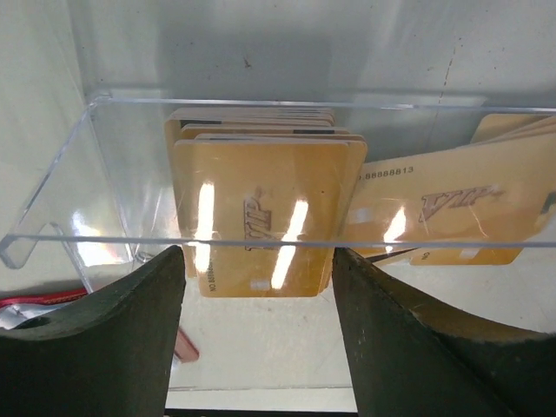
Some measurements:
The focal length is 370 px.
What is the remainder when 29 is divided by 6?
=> The remainder is 5.
Tell me how far into the scene the surface at (237,216) sits, measured from the camera. No need to be exact.
=> The depth is 13 cm.
Distance from camera to the surface at (516,249) minus distance to the surface at (234,279): what is it? No need to be exact.
=> Approximately 3 cm.
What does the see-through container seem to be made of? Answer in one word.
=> Plastic
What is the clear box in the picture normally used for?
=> Holding or storing small items
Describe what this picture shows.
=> Two dark gripper fingers reach toward a clear container and several orange-gold cards on a pale surface.
Does the orange credit cards located at (261,213) sit beyond the 30 cm mark from the camera? Reply YES or NO.
=> NO
Assess if the surface at (340,173) is at a larger distance from the camera than the surface at (89,399). Reply YES or NO.
=> YES
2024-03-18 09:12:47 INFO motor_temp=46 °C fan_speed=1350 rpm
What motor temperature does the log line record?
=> The log line records a motor temperature of 46 °C.
